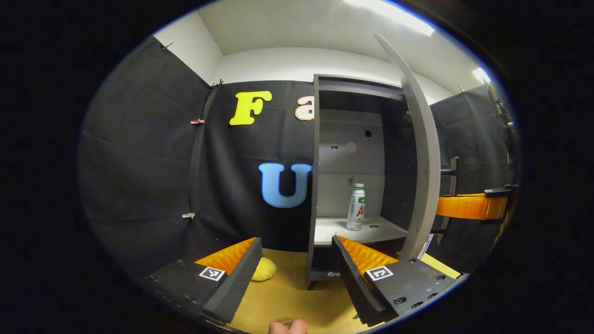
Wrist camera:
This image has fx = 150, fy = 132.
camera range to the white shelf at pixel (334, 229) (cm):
52
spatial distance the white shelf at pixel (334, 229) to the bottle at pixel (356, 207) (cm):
13
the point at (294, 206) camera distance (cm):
87
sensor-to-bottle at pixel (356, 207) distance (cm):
50
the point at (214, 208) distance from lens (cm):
85
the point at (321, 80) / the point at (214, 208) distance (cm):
101
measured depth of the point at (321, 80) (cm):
44
